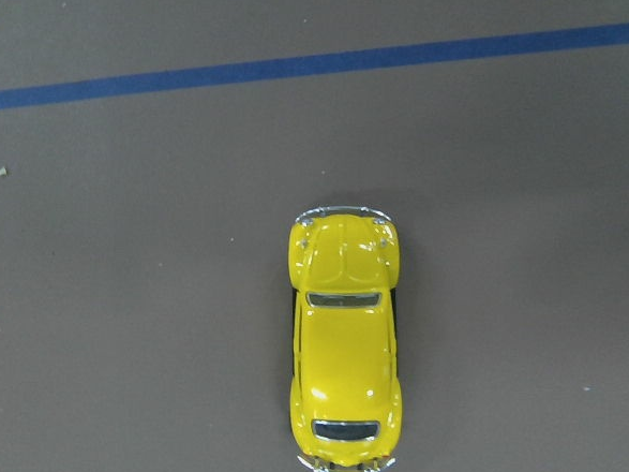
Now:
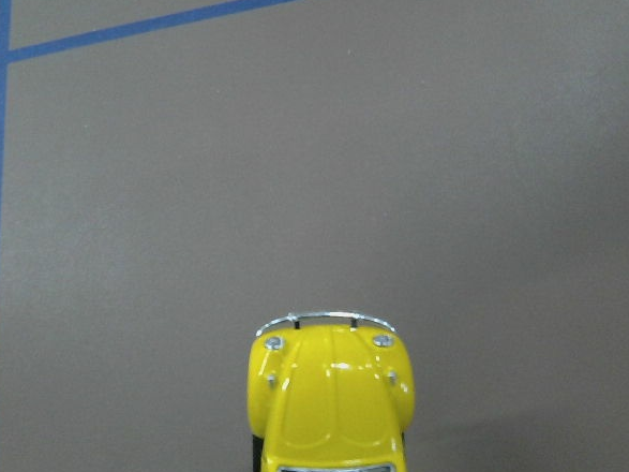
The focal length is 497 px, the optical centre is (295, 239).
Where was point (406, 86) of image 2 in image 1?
out of view
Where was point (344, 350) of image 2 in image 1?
moved
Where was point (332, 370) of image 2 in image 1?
moved
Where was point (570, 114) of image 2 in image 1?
out of view
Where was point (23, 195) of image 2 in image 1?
out of view
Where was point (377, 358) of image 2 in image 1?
moved
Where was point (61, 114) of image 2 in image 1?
out of view
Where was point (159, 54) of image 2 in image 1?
out of view
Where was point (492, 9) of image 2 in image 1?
out of view
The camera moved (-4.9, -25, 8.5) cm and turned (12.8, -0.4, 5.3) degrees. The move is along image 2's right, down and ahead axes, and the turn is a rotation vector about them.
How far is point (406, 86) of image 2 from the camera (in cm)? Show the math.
Same point in image 1: out of view, so can't triangulate
Estimated depth ≈ 27.7 cm
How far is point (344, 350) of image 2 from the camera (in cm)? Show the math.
Same point in image 1: it moved, so can't triangulate
Estimated depth ≈ 13.2 cm
